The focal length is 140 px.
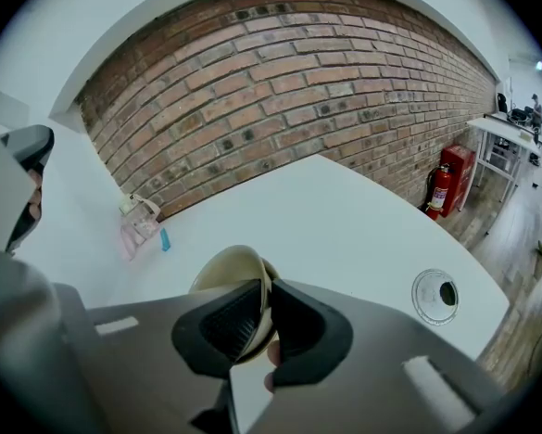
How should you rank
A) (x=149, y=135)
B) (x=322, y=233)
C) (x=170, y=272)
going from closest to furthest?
(x=322, y=233)
(x=170, y=272)
(x=149, y=135)

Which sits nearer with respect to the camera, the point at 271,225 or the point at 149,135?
the point at 271,225

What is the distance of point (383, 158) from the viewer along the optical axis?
547 mm

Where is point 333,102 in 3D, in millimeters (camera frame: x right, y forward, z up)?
(226, 391, 408)

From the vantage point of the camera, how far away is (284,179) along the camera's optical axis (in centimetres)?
41.5

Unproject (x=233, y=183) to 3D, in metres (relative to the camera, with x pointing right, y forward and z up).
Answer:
(-0.140, 0.508, 0.128)

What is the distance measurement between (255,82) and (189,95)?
0.695ft

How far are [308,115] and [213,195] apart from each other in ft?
1.51

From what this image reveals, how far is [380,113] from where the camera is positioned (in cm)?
42.3

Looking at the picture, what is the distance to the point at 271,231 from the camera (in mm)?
265

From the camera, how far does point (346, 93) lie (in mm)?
373

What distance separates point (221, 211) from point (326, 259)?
12.19 inches

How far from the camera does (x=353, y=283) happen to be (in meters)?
0.15

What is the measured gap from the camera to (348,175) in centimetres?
31.6

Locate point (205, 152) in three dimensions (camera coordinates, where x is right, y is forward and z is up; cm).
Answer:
(-22.6, 42.5, 22.1)

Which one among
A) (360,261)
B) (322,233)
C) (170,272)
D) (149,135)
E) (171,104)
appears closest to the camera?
(360,261)

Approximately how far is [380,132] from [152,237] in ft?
3.46

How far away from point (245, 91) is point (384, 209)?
0.49 meters

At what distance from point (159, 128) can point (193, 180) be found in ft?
0.73

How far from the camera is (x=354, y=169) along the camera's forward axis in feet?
1.83

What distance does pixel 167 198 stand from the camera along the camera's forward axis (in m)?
0.49

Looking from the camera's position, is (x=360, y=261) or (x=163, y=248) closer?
(x=360, y=261)
